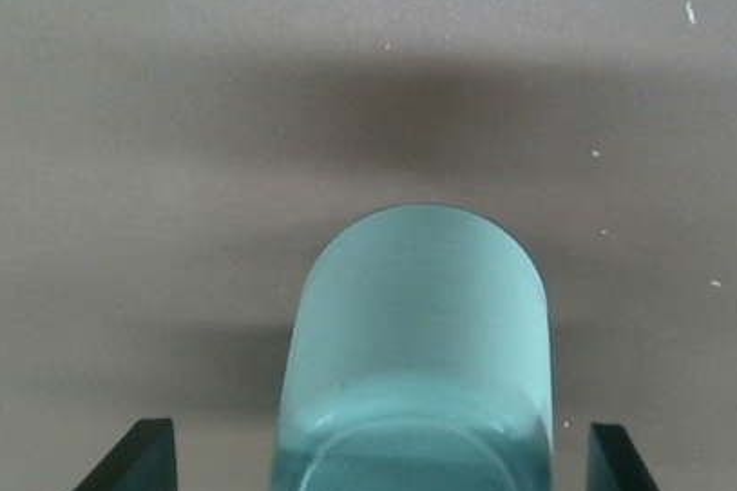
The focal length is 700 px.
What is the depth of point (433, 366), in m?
0.129
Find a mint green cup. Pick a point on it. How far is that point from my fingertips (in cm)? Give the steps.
Where the fingertips would meet: pixel (389, 441), depth ≈ 16.4 cm
Mint green cup: pixel (413, 459), depth ≈ 12.4 cm
Forward = object depth − fingertip depth = 12.4 − 16.4 = -4.0 cm
Right of the fingertips ≈ 0.7 cm
Down from the fingertips ≈ -1.1 cm
Total distance = √(forward² + right² + down²) = √((-4.0)² + 0.7² + (-1.1)²) = 4.2 cm
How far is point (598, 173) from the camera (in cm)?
19.9
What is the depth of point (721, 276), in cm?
20.7
